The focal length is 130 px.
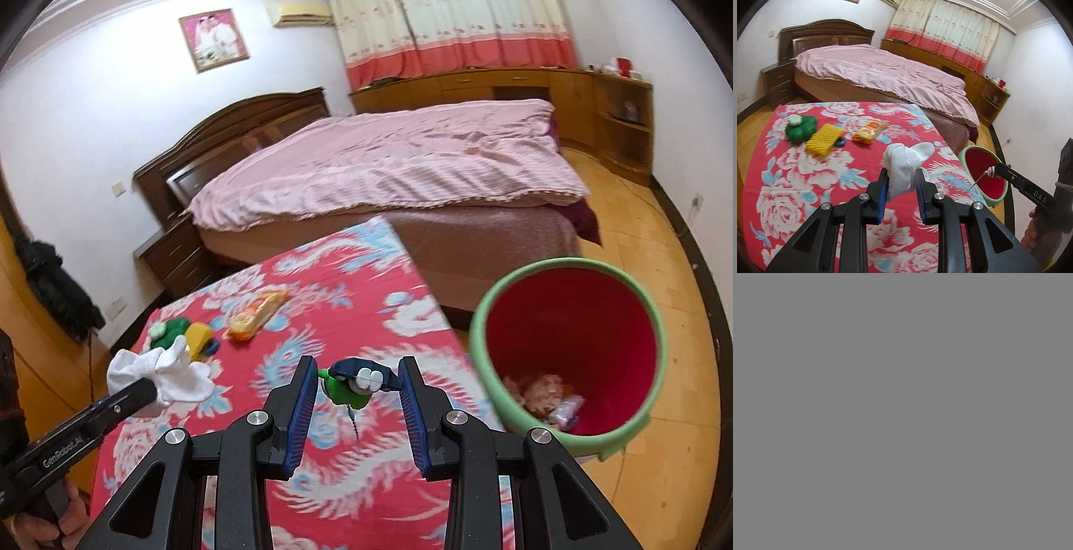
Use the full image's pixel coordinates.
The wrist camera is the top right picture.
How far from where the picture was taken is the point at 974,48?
7.156 feet

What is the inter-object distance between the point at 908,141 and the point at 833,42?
7.115 feet

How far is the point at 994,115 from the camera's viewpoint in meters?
2.02

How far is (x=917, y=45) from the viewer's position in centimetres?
255.0

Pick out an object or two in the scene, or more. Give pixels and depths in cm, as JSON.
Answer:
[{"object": "table", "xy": [800, 189], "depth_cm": 16.5}]

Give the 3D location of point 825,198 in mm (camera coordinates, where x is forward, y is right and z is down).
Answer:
(175, -134, 102)

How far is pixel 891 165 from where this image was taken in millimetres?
101

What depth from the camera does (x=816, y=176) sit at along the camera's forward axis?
19.7 centimetres

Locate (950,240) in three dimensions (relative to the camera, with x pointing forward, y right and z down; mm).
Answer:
(42, 21, 46)

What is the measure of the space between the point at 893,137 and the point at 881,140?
0.128 ft

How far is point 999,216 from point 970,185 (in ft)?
3.57

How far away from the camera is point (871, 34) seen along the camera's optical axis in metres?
2.06

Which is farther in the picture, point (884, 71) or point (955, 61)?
point (955, 61)

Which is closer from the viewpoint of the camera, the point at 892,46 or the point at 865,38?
the point at 865,38

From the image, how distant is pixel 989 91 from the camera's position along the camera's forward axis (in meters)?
2.05

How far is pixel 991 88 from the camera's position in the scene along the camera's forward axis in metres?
2.00

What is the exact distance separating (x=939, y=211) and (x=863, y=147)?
0.24m

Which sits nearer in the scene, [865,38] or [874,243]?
[874,243]
